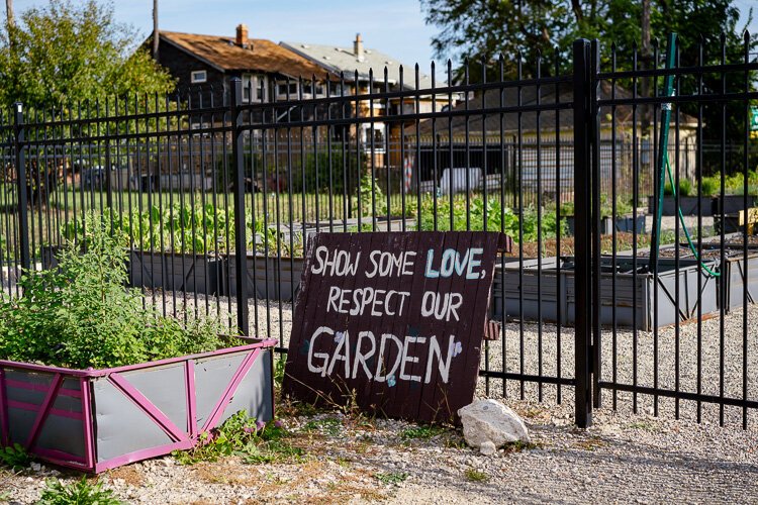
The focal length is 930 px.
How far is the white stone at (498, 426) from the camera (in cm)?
507.4
